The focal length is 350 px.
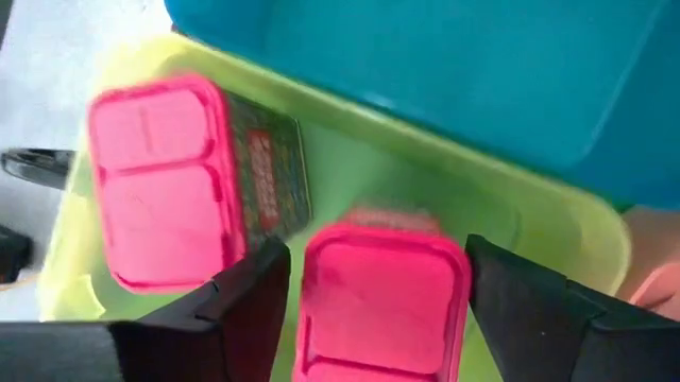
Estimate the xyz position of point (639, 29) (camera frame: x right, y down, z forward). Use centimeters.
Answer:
(13.1, -7.4, 15.1)

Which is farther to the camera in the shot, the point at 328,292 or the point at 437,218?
the point at 437,218

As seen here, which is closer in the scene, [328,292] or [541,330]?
[541,330]

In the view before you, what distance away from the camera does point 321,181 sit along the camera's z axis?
184mm

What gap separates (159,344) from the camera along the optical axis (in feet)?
0.141

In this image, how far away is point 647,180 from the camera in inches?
4.89

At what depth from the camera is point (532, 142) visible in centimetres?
16.4

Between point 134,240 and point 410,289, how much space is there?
0.276 ft

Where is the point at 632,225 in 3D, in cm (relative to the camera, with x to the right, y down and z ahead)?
(13.1, 1.4, 15.4)

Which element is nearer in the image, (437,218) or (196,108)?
(196,108)

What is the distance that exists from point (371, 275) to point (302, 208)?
91 millimetres

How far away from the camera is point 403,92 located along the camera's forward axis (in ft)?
0.565

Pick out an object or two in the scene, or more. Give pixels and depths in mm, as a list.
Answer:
- pink block (384,302): 89 mm

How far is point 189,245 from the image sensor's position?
0.102 metres

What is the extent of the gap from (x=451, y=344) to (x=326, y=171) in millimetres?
113

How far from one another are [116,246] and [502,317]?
0.369 ft

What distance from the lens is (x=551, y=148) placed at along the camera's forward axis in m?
0.162

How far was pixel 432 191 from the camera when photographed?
0.175 m
